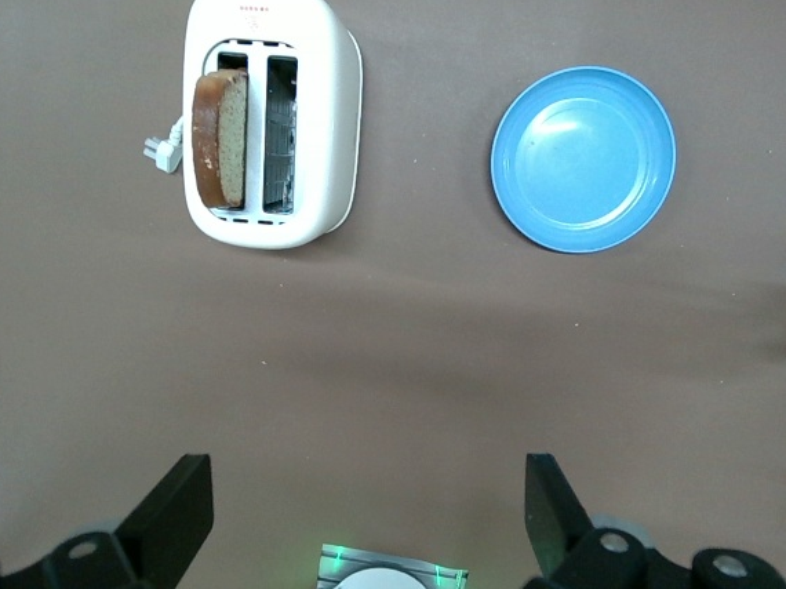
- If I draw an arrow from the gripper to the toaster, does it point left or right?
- Left.
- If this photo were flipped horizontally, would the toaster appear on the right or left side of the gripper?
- Right.
